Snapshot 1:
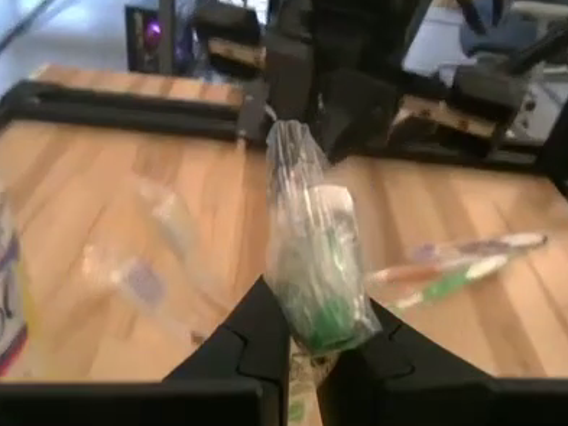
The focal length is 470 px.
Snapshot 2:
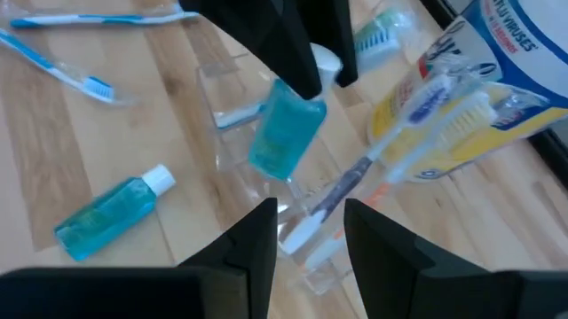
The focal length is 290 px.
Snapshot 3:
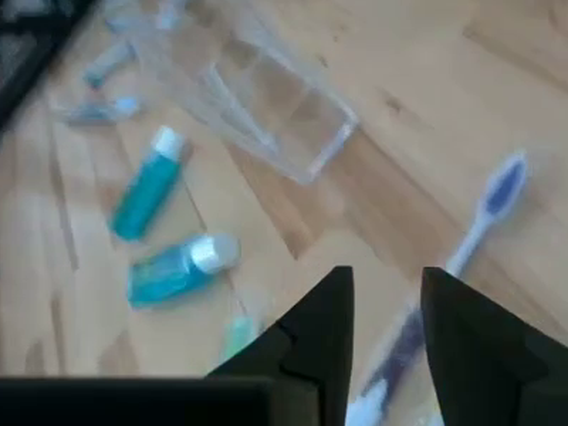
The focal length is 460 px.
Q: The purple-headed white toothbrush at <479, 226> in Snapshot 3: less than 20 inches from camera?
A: Yes
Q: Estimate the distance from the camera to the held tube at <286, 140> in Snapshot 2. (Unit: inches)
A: That's 6.6 inches.
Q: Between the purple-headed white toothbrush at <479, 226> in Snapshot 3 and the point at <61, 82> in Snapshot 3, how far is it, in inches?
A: Roughly 22.7 inches in a straight line.
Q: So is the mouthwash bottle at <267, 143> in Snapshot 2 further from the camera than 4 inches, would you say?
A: Yes
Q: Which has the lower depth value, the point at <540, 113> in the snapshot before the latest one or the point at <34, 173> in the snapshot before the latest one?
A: Pretty sure it's the point at <540, 113> in the snapshot before the latest one.
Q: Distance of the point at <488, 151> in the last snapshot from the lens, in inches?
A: Roughly 8.3 inches.
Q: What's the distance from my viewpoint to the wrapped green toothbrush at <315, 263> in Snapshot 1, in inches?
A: Somewhere near 3.3 inches.
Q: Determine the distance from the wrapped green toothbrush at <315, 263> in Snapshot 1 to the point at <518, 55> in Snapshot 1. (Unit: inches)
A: Close to 23.2 inches.
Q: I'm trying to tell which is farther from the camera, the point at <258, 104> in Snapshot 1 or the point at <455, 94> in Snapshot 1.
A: It's the point at <258, 104> in Snapshot 1.
